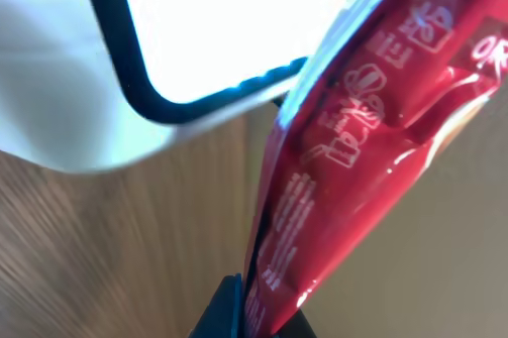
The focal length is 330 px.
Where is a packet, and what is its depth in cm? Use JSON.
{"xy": [411, 64], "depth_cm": 5.3}
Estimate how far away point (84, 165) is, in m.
0.078
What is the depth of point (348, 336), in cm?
38.2
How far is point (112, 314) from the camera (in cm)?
21.6
